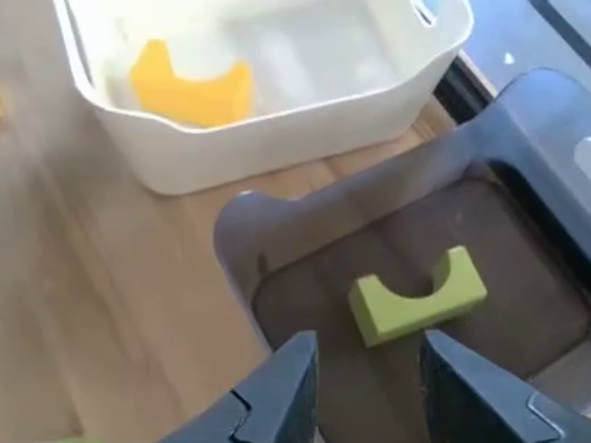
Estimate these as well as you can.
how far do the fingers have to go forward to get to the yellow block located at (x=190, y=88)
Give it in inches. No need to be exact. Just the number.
8
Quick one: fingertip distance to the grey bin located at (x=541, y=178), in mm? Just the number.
216
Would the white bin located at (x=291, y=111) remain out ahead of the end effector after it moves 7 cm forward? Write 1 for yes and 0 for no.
1
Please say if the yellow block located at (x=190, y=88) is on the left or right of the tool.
left
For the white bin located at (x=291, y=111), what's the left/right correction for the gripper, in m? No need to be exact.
0.03 to the left
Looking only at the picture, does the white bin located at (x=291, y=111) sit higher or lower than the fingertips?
higher
